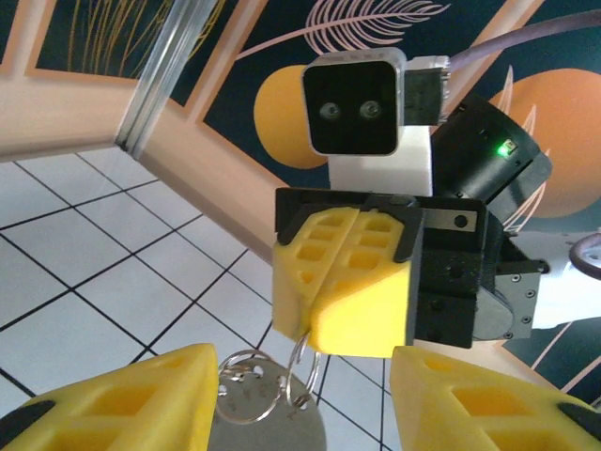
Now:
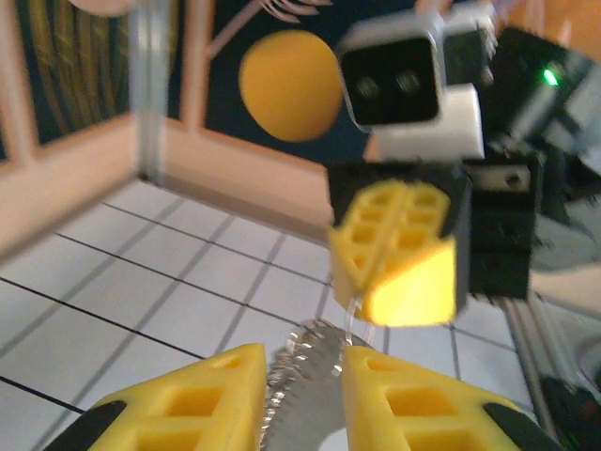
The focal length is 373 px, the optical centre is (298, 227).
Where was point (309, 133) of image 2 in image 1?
[302, 163]
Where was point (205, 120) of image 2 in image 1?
[206, 115]
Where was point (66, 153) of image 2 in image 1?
[59, 87]
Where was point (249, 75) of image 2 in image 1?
[266, 90]
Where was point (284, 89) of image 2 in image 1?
[294, 115]
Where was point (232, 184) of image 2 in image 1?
[209, 185]
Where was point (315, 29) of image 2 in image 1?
hidden
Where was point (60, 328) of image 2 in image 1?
out of view
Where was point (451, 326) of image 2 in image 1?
[380, 385]
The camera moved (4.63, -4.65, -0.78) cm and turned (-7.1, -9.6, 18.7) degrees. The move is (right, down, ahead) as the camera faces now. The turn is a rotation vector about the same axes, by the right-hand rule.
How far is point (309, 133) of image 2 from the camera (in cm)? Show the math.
Match in image 1: (302, 163)
Lens distortion: small
Corrected for the turn = (302, 163) rotated by (7.1, 9.6, -18.7) degrees = (336, 106)
Parallax in x = 336 - 309 = 27 px
Pixels from centre = 336 - 298 = 38 px
Depth = (focal length * move right - pixels from centre * move ahead) / parallax = (373 * 4.63 - 38 * (-0.78)) / 27 = (1726.99 - (-29.64)) / 27 = 1756.63 / 27 = 65.1 cm
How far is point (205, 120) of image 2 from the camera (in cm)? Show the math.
Match in image 1: (206, 115)
Lens distortion: small
Corrected for the turn = (206, 115) rotated by (7.1, 9.6, -18.7) degrees = (229, 94)
Parallax in y = 94 - 120 = -26 px
Pixels from centre = 94 - 227 = -133 px
Depth = (focal length * move down - pixels from centre * move ahead) / parallax = (373 * (-4.65) - (-133) * (-0.78)) / (-26) = (-1734.45 - 103.74) / (-26) = -1838.19 / (-26) = 70.7 cm
